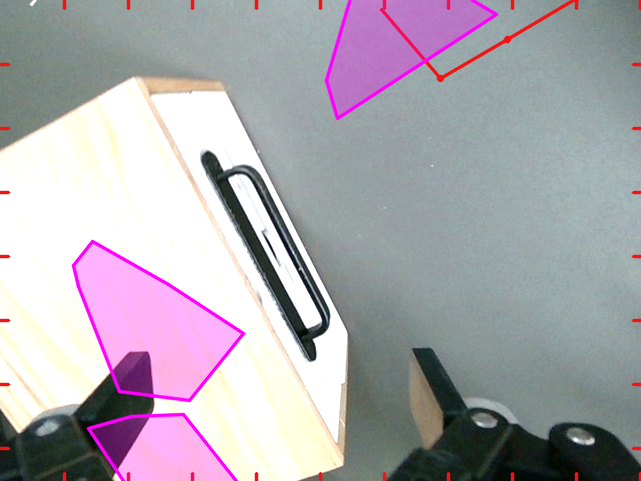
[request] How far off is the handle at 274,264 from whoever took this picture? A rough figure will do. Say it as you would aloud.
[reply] four hundred eight millimetres
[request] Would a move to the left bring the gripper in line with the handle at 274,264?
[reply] yep
